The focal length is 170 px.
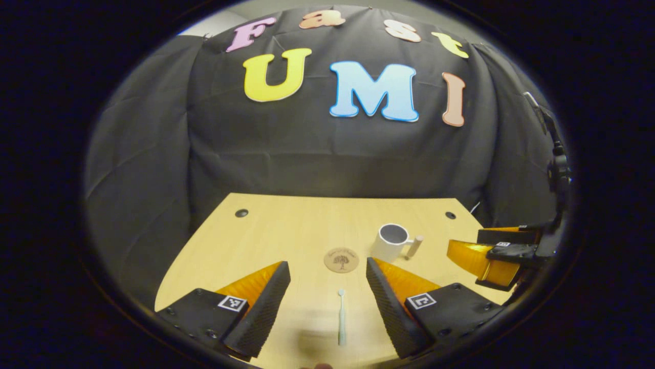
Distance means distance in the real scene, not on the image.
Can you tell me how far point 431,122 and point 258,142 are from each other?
0.720 metres

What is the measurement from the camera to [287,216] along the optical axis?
52.2 cm

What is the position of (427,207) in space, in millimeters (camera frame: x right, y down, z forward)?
(418, 103, 585)

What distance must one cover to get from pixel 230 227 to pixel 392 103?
0.756 meters

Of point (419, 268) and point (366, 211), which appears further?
point (366, 211)

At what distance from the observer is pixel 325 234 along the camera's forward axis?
45.2 cm

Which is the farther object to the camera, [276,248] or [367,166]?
[367,166]

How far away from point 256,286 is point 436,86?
2.822 ft

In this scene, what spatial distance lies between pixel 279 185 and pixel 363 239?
0.422 metres

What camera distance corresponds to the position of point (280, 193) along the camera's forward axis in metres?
0.689

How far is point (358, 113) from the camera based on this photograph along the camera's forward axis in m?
0.525

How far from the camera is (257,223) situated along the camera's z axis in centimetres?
47.3

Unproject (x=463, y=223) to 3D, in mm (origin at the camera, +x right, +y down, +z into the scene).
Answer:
(560, 174, 472)

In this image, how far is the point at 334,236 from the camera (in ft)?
1.470

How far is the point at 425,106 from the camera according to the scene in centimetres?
50.4

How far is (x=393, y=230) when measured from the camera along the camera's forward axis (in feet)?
1.200

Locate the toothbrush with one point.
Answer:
[342,325]

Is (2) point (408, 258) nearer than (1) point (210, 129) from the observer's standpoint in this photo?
Yes
